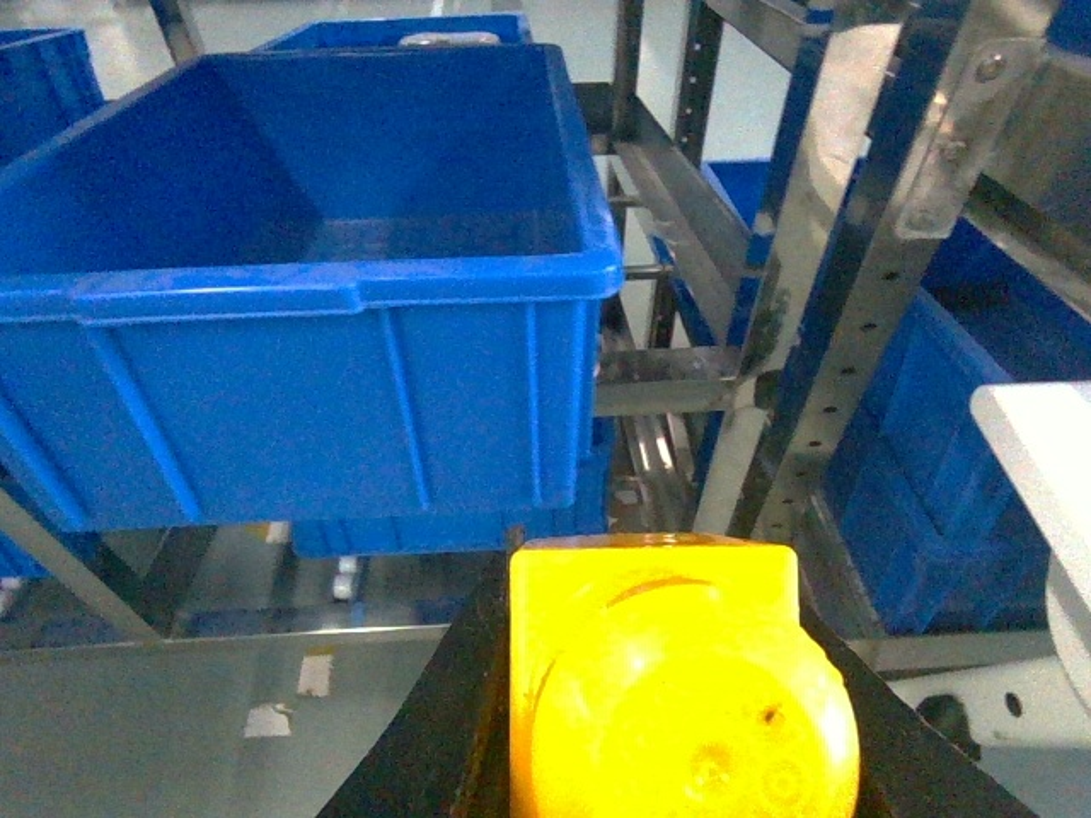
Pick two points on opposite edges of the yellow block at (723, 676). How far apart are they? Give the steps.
Actual span ≈ 3.1 cm
Endpoints: (512, 676), (839, 676)
Span in the image = 839 - 512 = 327 px
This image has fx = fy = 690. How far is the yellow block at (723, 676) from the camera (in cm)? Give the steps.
Distance from the camera = focal length · actual span / span in the image = 690 · 3.1 / 327 = 6.5 cm
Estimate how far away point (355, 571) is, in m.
0.906
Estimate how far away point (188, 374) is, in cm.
32.2
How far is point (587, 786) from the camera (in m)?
0.062
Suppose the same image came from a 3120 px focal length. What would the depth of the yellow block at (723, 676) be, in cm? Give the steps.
Distance from the camera = focal length · actual span / span in the image = 3120 · 3.1 / 327 = 29.6 cm
